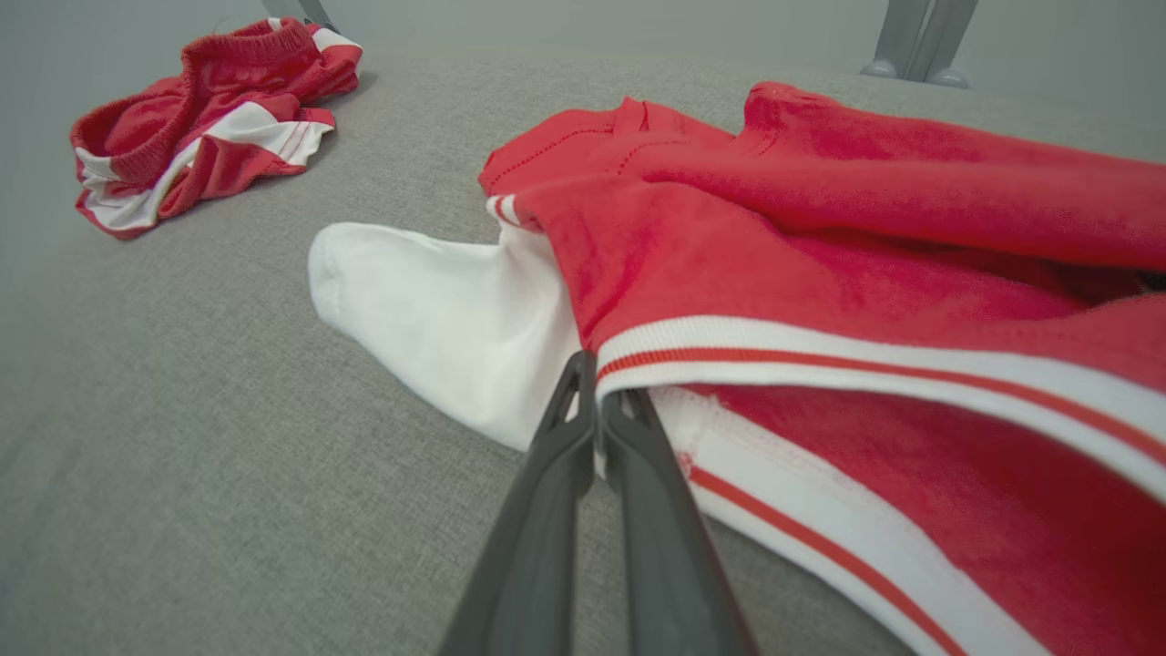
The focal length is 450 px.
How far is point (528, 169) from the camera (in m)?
0.203
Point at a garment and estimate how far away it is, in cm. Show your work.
Position in the image: (216, 128)
Endpoints: (187, 46), (242, 190)
Size in pixels = √((242 − 187)² + (190 − 46)²) = 154 px
True size ≈ 9.3 cm
Distance = focal length × true size / size in pixels = 450 × 9.3 / 154 = 27.2 cm
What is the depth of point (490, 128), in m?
0.256
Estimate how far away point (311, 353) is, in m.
0.184
